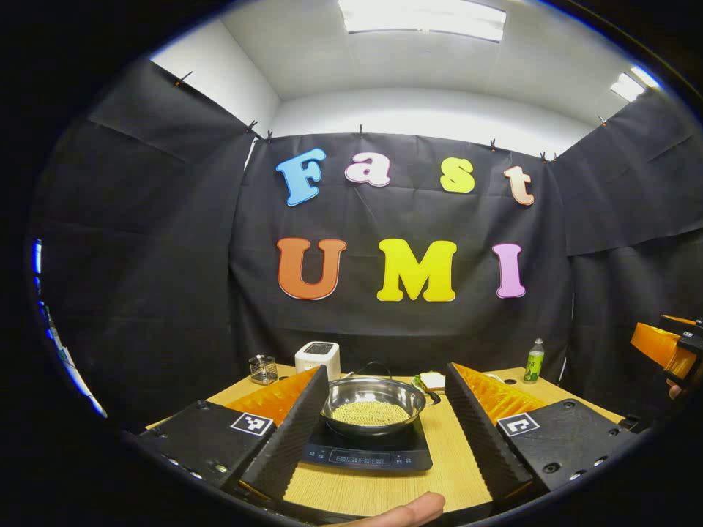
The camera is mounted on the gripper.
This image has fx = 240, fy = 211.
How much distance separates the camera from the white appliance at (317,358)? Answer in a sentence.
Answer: The camera is 0.678 m from the white appliance at (317,358).
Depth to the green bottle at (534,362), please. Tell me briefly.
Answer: 0.599 m or so.
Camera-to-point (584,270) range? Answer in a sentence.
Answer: It's 0.773 m away.
